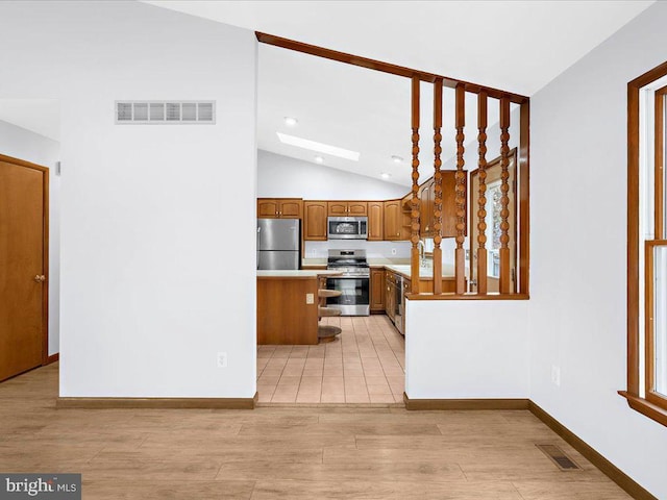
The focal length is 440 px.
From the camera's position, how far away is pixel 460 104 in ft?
10.6

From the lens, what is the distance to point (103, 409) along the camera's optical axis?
3.16 meters

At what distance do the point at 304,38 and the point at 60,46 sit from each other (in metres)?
1.75

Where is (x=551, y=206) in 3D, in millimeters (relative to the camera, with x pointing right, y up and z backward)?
(1396, 277, -2842)

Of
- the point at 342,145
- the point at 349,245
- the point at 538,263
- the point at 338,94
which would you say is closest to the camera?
the point at 538,263

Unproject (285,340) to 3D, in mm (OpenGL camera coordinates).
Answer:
(-577, -1073, -5289)

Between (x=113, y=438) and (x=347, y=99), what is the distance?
3.40m

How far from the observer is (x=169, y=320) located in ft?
10.5

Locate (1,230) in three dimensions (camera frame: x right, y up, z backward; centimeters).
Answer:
(-286, 17, -384)

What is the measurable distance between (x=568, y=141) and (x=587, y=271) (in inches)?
30.9

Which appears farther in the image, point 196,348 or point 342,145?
point 342,145

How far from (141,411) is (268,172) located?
5.48 metres

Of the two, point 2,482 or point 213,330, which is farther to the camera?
point 213,330

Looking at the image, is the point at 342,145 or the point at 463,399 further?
the point at 342,145

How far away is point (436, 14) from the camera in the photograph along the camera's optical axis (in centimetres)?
245

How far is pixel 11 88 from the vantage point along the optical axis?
3.19m

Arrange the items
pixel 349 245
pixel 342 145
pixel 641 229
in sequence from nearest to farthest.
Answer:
1. pixel 641 229
2. pixel 342 145
3. pixel 349 245

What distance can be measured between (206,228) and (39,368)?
256 cm

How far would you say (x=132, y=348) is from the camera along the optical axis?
10.5 feet

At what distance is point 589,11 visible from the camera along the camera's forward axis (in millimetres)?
2072

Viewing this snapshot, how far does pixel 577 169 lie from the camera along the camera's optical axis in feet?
8.34

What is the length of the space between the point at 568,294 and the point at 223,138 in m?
2.49

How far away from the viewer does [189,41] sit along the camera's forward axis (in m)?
3.18
